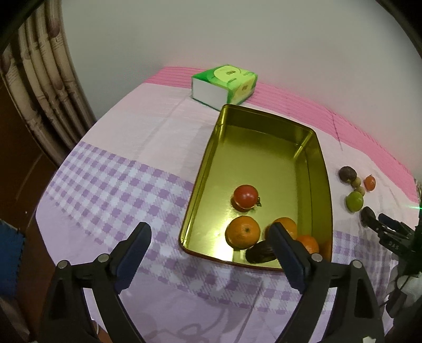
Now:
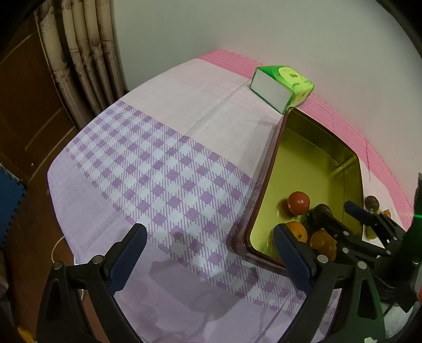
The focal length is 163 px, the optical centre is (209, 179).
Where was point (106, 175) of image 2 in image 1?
[77, 207]
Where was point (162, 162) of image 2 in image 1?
[116, 187]
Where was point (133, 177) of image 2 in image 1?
[97, 206]
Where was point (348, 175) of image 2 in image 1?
[309, 152]
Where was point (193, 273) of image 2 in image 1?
[154, 279]
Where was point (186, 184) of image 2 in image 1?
[136, 202]
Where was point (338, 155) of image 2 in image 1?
[294, 135]
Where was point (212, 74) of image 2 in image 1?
[156, 94]
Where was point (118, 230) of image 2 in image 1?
[91, 250]
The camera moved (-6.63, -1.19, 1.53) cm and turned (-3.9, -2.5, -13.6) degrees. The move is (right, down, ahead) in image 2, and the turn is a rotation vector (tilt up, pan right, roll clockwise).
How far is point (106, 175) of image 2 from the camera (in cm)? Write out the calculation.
Same point in image 1: (77, 207)
Lens distortion: too large to triangulate
Depth ≈ 18.8 cm
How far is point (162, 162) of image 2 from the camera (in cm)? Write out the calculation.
Same point in image 1: (116, 187)
Lens distortion: too large to triangulate
Depth ≈ 20.7 cm
